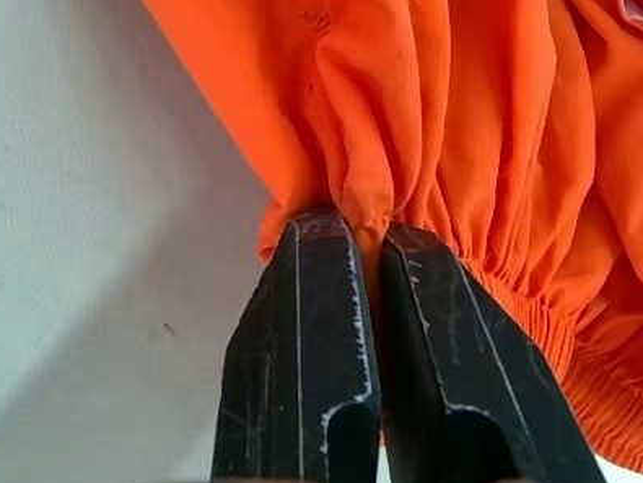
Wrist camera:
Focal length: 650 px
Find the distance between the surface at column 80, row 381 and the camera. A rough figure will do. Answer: ~10 centimetres
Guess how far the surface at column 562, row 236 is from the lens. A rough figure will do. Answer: ~12 centimetres
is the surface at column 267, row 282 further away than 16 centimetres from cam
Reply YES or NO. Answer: NO
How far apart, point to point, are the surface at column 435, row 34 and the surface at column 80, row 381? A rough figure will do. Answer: ~8 centimetres
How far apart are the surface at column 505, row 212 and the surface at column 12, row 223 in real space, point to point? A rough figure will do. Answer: ~8 centimetres
